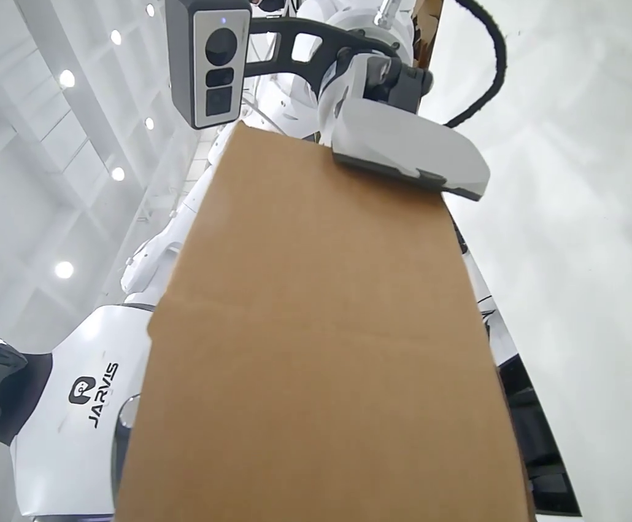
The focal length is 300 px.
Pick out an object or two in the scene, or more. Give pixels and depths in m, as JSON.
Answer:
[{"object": "carton panel", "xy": [325, 329], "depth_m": 0.066}]

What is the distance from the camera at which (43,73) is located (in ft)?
10.340

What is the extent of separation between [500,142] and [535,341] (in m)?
0.232

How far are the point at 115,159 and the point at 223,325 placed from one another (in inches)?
221.15

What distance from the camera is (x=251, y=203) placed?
8.2 centimetres

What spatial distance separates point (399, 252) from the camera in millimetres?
84

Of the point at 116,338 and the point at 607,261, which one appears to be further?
the point at 116,338

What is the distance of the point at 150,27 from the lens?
4804 mm

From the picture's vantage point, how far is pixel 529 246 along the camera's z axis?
1.067 ft

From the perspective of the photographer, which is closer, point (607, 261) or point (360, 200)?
point (360, 200)

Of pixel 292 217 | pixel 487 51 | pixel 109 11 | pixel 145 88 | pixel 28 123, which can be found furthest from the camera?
pixel 145 88

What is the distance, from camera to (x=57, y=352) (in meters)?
0.376

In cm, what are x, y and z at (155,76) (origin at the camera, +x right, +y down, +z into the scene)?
(-297.5, -342.9, 505.1)

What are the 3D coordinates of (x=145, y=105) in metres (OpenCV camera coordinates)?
(-3.022, -2.744, 4.829)

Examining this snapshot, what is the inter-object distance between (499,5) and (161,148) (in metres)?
6.396

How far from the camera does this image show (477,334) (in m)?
0.073

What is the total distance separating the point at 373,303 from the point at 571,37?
0.333 meters

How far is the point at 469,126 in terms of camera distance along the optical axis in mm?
412
